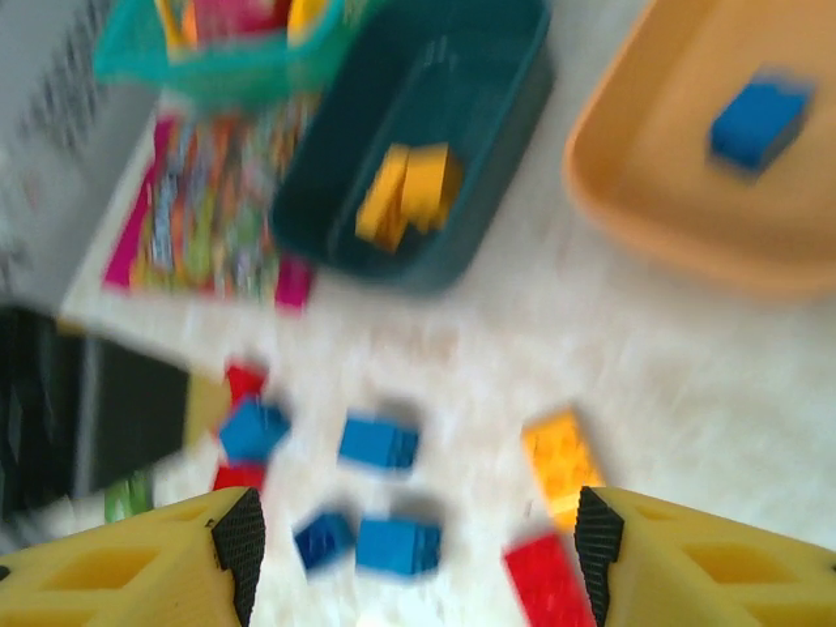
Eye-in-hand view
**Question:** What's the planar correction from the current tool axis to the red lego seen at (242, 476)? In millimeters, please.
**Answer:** left 131 mm / down 200 mm

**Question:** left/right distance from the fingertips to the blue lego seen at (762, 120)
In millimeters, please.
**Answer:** right 185 mm

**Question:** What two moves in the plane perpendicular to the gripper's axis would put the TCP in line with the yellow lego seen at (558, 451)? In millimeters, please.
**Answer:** right 78 mm / down 118 mm

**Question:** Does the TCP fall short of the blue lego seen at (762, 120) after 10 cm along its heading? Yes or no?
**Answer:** yes

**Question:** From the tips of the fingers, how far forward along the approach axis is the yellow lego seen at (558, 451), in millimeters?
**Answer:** 156 mm

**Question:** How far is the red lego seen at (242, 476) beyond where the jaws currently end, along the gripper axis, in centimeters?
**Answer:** 22.6 cm

